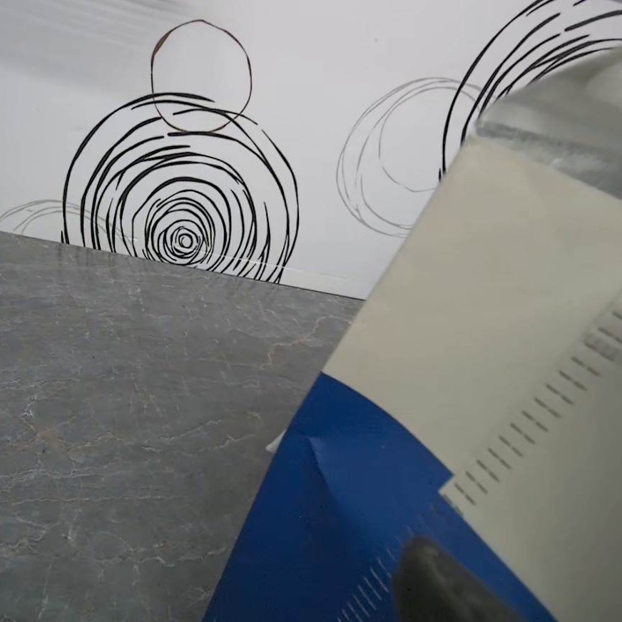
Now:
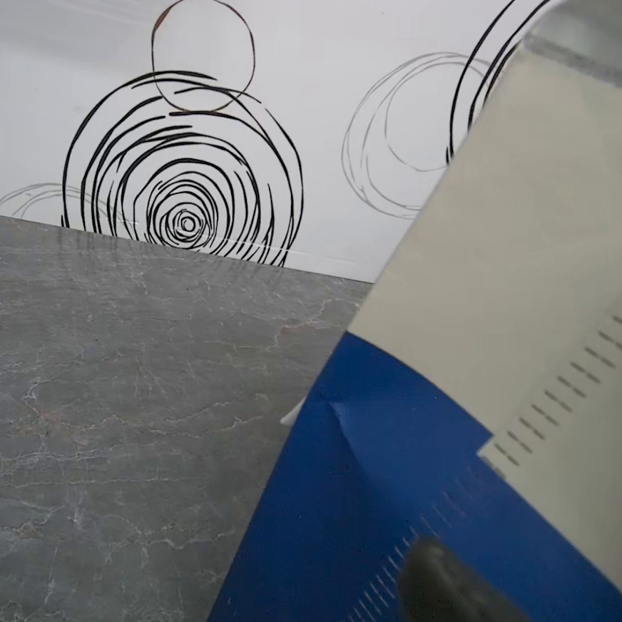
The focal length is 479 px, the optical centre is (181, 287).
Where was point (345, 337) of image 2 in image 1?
[321, 377]
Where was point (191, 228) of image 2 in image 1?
[188, 245]
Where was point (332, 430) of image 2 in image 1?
[309, 463]
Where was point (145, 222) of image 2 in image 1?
[143, 238]
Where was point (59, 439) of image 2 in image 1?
[55, 456]
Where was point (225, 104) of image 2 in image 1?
[223, 125]
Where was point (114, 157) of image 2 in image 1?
[113, 175]
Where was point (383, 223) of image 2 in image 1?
[376, 242]
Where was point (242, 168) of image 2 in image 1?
[239, 187]
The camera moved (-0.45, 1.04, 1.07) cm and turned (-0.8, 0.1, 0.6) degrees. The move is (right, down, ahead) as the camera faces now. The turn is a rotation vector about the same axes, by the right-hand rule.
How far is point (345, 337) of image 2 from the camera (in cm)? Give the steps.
Match in image 1: (321, 377)
Lens distortion: small, but non-square pixels can throw off triangulation
Depth ≈ 14.7 cm
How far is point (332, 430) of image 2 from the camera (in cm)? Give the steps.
Match in image 1: (309, 463)
Lens distortion: small, but non-square pixels can throw off triangulation
Depth ≈ 15.3 cm
